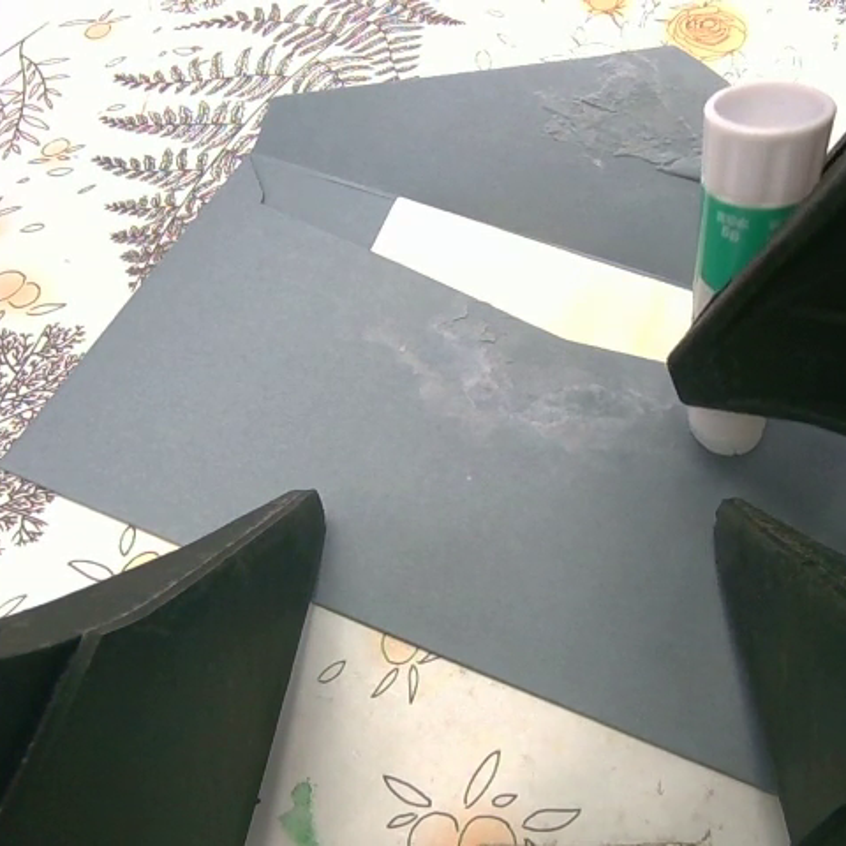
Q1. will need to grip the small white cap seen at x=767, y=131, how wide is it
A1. 0.018 meters

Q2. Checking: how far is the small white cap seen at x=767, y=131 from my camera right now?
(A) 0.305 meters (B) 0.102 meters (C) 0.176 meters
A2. B

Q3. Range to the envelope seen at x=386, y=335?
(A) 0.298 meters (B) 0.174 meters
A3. B

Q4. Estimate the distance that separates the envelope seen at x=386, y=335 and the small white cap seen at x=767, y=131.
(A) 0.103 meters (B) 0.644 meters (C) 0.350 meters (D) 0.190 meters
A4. A

